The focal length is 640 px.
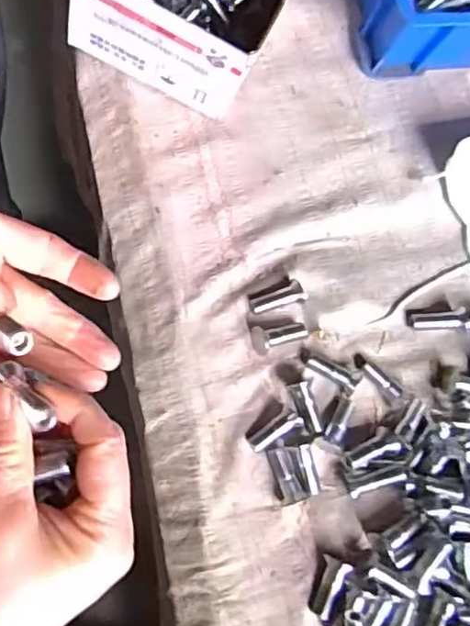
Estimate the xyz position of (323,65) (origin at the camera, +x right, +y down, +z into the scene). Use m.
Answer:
(0.066, -0.192, 0.502)

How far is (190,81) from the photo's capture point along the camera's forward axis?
433mm

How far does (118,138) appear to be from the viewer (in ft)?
1.467

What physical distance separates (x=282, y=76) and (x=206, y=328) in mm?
208

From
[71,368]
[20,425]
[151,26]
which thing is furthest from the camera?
[151,26]

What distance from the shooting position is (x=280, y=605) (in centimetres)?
40.2

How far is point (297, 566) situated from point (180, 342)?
0.155 m

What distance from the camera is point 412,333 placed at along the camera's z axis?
0.469 meters

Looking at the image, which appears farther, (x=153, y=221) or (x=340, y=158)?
(x=340, y=158)

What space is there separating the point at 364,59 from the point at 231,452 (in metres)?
0.318

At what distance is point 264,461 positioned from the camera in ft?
1.382

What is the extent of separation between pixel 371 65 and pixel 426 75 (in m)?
0.044

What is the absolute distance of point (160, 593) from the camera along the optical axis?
2.080 ft

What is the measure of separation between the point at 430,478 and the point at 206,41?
311mm

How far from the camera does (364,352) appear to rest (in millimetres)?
459

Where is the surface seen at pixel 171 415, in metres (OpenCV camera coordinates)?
(-0.043, 0.066, 0.417)

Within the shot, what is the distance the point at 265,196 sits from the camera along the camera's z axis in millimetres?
466

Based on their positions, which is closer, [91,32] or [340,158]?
[91,32]

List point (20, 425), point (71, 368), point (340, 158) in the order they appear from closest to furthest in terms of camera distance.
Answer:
point (20, 425), point (71, 368), point (340, 158)

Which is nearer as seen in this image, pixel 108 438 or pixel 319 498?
pixel 108 438

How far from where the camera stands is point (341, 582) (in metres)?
0.402

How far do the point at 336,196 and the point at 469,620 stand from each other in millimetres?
283

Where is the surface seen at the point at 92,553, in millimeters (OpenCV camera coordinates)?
(-53, 89, 235)
